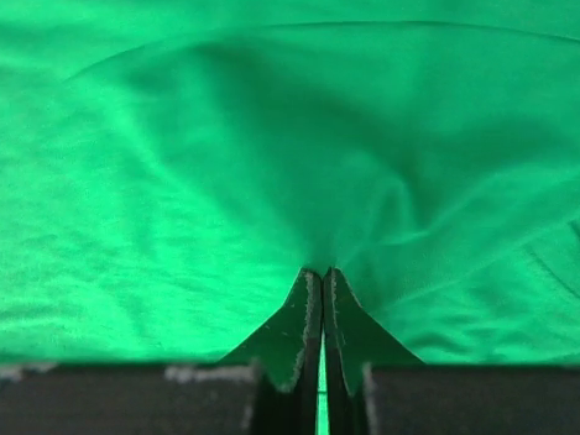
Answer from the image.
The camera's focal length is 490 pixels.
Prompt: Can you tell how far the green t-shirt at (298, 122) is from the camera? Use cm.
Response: 15.8 cm.

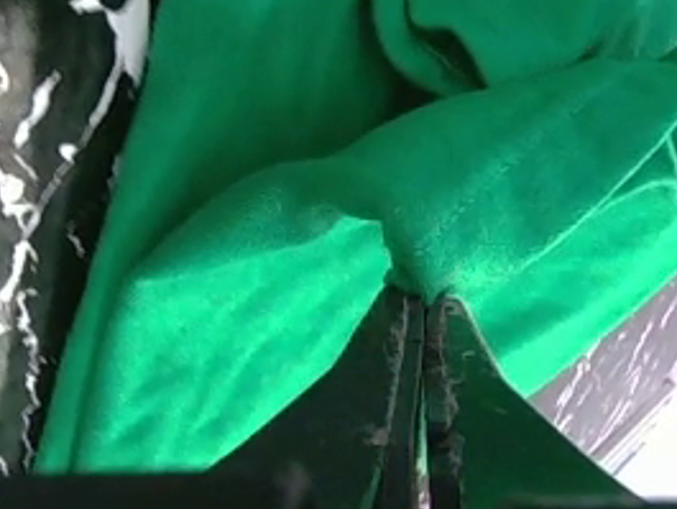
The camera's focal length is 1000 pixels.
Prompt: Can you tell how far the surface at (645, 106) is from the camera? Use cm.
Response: 19.0 cm.

